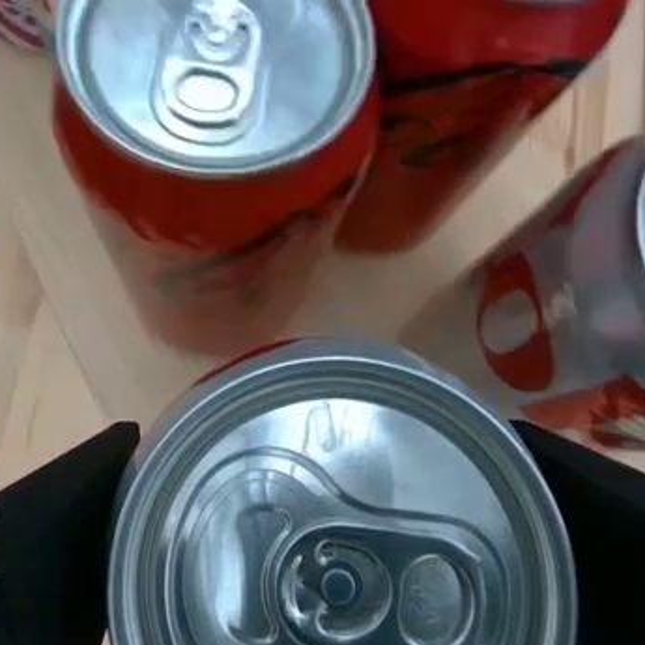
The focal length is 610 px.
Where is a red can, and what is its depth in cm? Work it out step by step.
Pixel: (219, 129)
Edges: (75, 175), (359, 175)
Size in the image = 359 - 75 = 284 px
Physical size: about 5.4 cm
Distance from the camera = focal length * physical size / size in the image = 610 * 5.4 / 284 = 11.6 cm
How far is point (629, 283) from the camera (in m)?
0.113
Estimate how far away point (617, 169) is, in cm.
11.9
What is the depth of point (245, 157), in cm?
10.4
